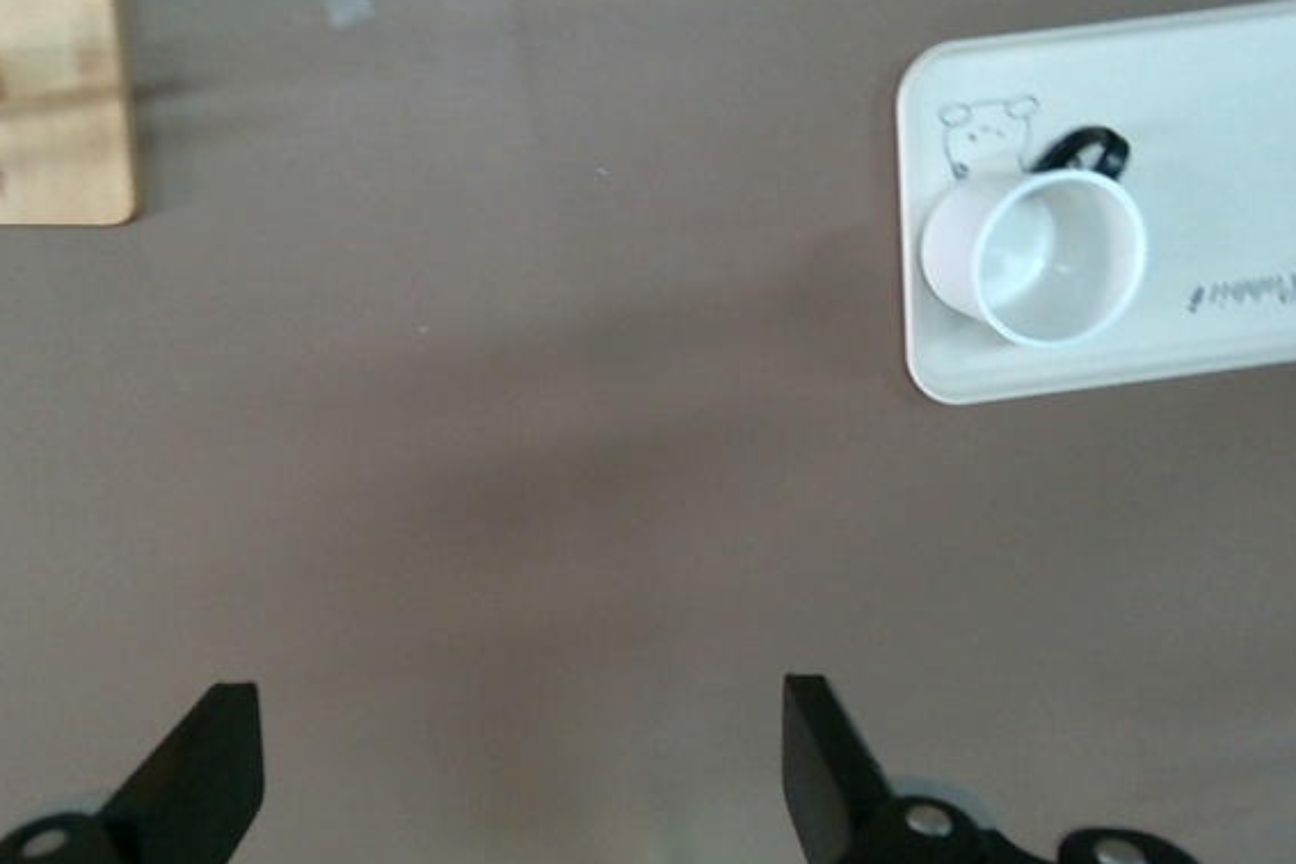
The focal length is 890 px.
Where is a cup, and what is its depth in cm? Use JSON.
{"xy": [1036, 252], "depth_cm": 55.0}
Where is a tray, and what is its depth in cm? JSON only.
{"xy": [1203, 90], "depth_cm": 53.1}
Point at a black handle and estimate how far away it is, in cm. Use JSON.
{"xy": [1116, 142], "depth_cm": 51.0}
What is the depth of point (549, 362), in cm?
55.2
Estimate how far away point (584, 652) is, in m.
0.600
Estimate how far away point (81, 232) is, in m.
0.519
